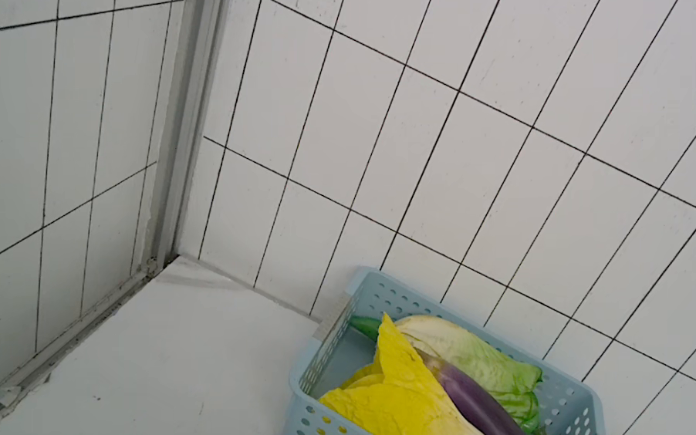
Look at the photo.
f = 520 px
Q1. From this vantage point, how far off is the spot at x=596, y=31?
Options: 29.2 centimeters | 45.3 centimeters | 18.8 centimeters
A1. 45.3 centimeters

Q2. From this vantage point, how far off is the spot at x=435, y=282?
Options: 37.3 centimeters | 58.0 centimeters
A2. 58.0 centimeters

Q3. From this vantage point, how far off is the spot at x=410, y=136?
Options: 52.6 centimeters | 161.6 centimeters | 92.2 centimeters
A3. 52.6 centimeters

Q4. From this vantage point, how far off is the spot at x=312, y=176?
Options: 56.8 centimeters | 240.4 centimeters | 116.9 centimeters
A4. 56.8 centimeters

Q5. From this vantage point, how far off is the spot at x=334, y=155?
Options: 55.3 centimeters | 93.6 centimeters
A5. 55.3 centimeters

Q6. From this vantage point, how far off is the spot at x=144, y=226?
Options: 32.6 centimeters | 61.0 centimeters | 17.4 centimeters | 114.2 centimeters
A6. 61.0 centimeters

